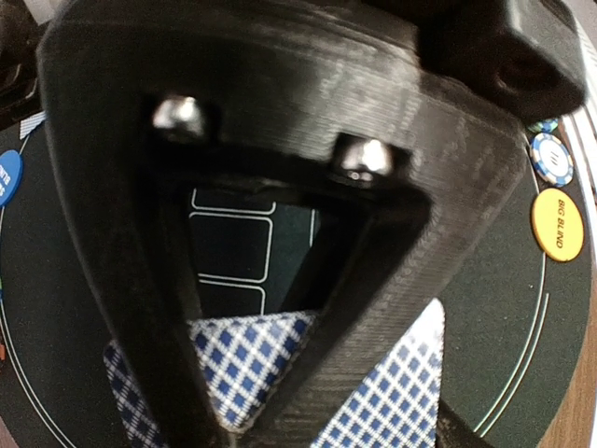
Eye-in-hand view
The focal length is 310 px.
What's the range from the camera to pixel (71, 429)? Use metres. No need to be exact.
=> Looks like 0.13m.
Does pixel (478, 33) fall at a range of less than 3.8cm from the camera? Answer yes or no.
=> yes
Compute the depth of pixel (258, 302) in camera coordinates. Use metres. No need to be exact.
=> 0.15m.
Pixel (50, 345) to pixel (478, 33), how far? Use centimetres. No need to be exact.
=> About 23cm apart.
